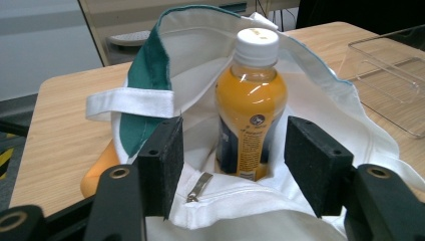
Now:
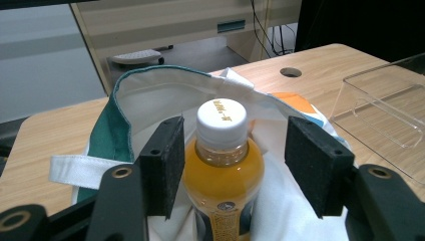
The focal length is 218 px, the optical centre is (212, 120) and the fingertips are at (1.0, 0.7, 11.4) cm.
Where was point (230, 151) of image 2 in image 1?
[262, 68]
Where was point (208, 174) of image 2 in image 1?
[243, 89]
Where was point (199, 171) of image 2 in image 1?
[235, 88]
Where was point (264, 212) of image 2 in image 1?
[280, 144]
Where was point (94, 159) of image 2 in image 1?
[135, 89]
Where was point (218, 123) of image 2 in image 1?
[256, 41]
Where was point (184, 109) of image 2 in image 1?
[207, 61]
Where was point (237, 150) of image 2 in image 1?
[269, 67]
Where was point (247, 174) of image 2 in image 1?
[276, 92]
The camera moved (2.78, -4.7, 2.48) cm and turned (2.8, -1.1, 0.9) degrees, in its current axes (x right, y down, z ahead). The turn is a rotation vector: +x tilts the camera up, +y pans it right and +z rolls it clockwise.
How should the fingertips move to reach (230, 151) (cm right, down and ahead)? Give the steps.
Same point in image 1: (262, 68)
Lens distortion: small
Without the rotation = (262, 68) rotated by (-2.8, 1.1, -0.9) degrees = (265, 78)
Shift in y = 78 - 151 = -73 px
Pixels from centre = 78 - 120 = -42 px
Depth = (focal length * move down - pixels from centre * move ahead) / shift = (218 * (-4.7) - (-42) * 2.48) / (-73) = (-1024.6 - (-104.16)) / (-73) = -920.44 / (-73) = 12.6 cm
Right of the camera = (x - centre x) * depth / focal length = (230 - 212) * 12.6 / 218 = 1.0 cm
Down from the camera = (y - centre y) * depth / focal length = (151 - 120) * 12.6 / 218 = 1.8 cm
From the fingertips = (right, down, depth) - fingertips = (1.0, 1.8, 12.6) - (1.0, 0.7, 11.4) = (0.0, 1.1, 1.2) cm
Between the fingers? maybe
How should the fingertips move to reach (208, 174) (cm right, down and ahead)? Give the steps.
Same point in image 1: (243, 89)
Lens distortion: small
Without the rotation = (243, 89) rotated by (-2.8, 1.1, -0.9) degrees = (247, 99)
Shift in y = 99 - 174 = -75 px
Pixels from centre = 99 - 120 = -21 px
Depth = (focal length * move down - pixels from centre * move ahead) / shift = (218 * (-4.7) - (-21) * 2.48) / (-75) = (-1024.6 - (-52.08)) / (-75) = -972.52 / (-75) = 13.0 cm
Right of the camera = (x - centre x) * depth / focal length = (208 - 212) * 13.0 / 218 = -0.2 cm
Down from the camera = (y - centre y) * depth / focal length = (174 - 120) * 13.0 / 218 = 3.2 cm
From the fingertips = (right, down, depth) - fingertips = (-0.2, 3.2, 13.0) - (1.0, 0.7, 11.4) = (-1.2, 2.5, 1.6) cm
Between the fingers? no
